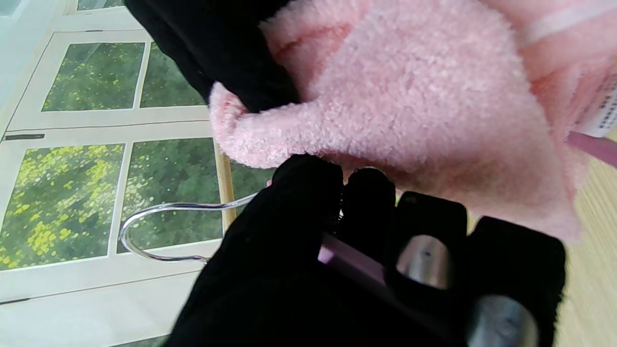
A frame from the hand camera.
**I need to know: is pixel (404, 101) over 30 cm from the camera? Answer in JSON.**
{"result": false}

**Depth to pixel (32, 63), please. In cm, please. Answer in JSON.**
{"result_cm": 55.9}

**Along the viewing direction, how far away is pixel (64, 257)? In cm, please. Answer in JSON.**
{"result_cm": 43.8}

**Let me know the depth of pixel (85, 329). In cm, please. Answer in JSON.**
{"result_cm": 42.0}

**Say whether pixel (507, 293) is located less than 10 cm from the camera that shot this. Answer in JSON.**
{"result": true}

